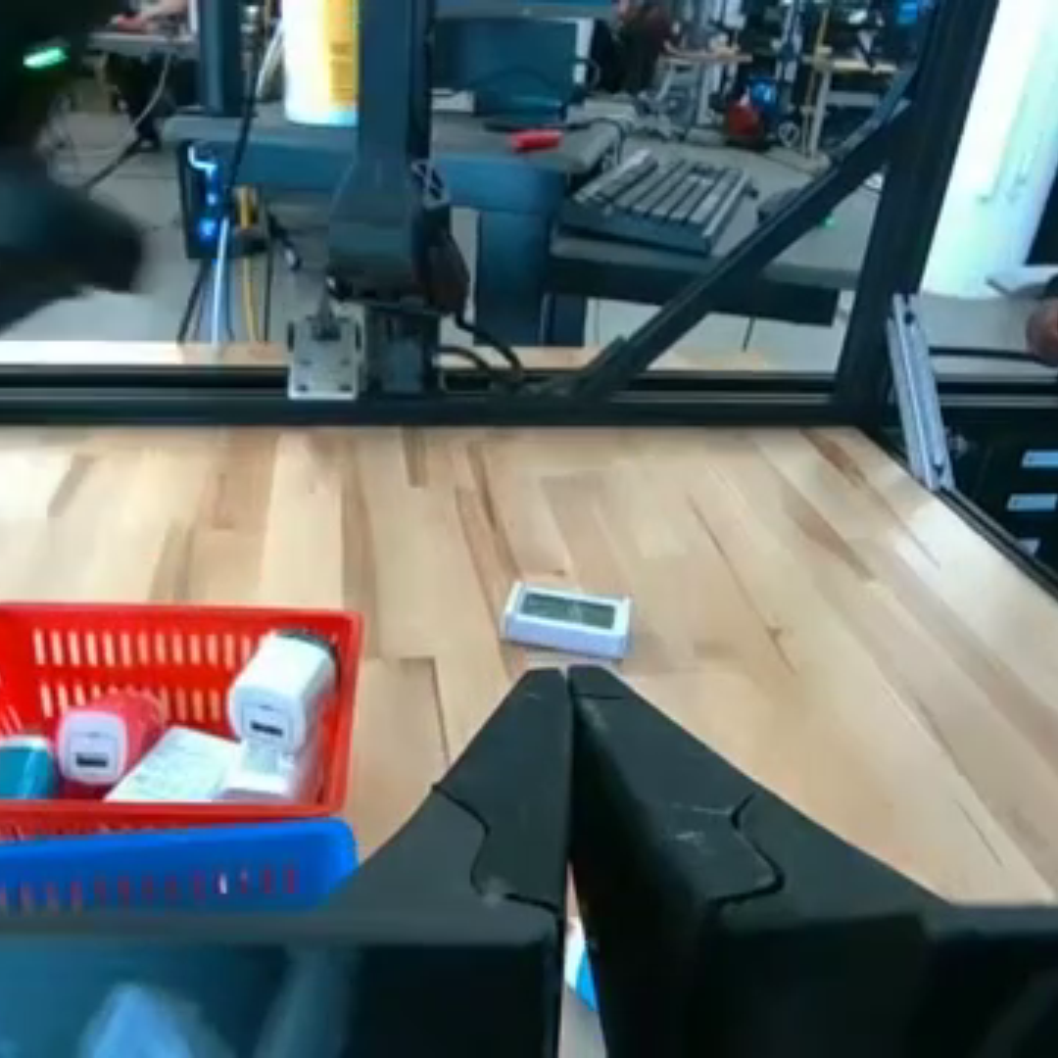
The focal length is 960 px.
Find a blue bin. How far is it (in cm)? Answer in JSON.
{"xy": [218, 868], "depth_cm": 28.7}
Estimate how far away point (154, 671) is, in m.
0.39
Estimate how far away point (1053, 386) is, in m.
0.80
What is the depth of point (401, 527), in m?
0.57
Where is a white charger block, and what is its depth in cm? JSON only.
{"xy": [283, 686], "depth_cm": 33.0}
